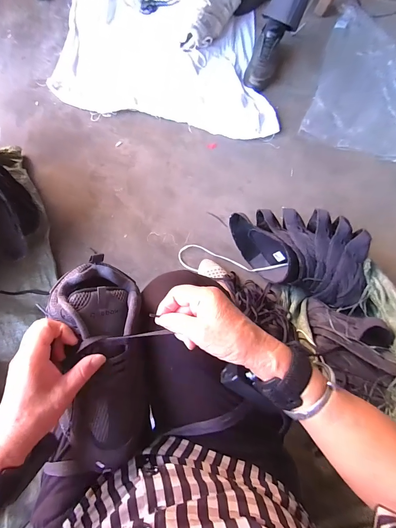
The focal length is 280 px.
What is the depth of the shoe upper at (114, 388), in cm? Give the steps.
Endpoints: (91, 256), (107, 470)
Real size ~ 26.6 cm
Apparent size = sqrt((107 - 91)**2 + (470 - 256)**2) = 215 px
Depth = focal length * real size / apparent size = 280 * 26.6 / 215 = 34.6 cm
